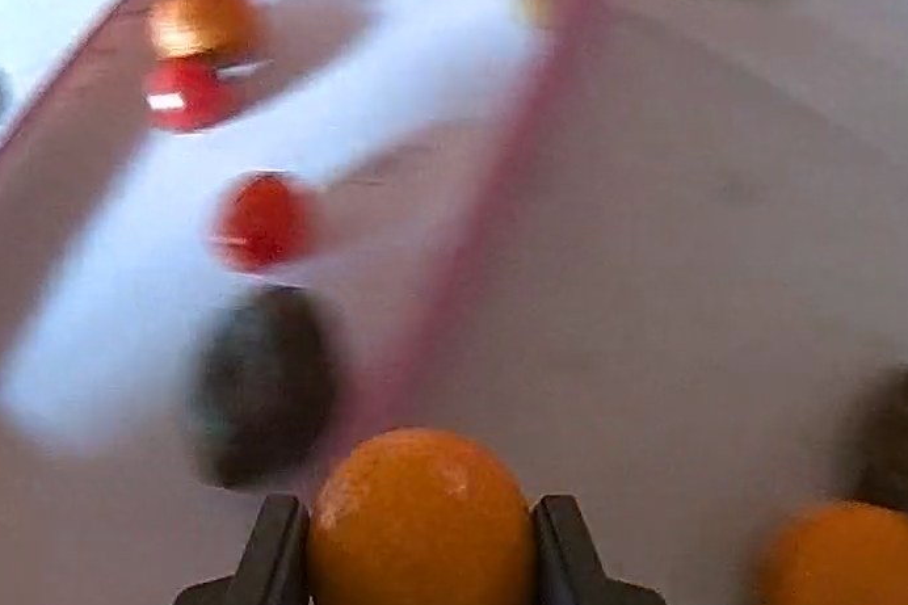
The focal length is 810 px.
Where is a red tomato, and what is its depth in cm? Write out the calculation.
Location: (263, 223)
Edge pixels: (216, 227), (310, 217)
Span in the image = sqrt((310 - 216)**2 + (227 - 217)**2) = 95 px
True span ~ 2.7 cm
Distance = focal length * true span / span in the image = 810 * 2.7 / 95 = 23.0 cm
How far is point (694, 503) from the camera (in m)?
0.175
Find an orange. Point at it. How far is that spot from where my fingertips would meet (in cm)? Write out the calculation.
Where the fingertips would meet: at (425, 527), depth ~ 12.9 cm
Orange: at (423, 537), depth ~ 9.9 cm
Forward = object depth - fingertip depth = 9.9 - 12.9 = -3.0 cm
Right of the fingertips ~ -0.1 cm
Down from the fingertips ~ -0.7 cm
Straight-line distance = sqrt(forward**2 + right**2 + down**2) = sqrt((-3.0)**2 + (-0.1)**2 + (-0.7)**2) = 3.1 cm
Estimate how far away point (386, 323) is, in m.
0.216
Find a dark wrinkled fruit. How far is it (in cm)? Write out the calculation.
Location: (263, 395)
Edge pixels: (240, 301), (279, 471)
Span in the image = sqrt((279 - 240)**2 + (471 - 301)**2) = 174 px
True span ~ 4.1 cm
Distance = focal length * true span / span in the image = 810 * 4.1 / 174 = 19.1 cm
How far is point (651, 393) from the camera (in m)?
0.191
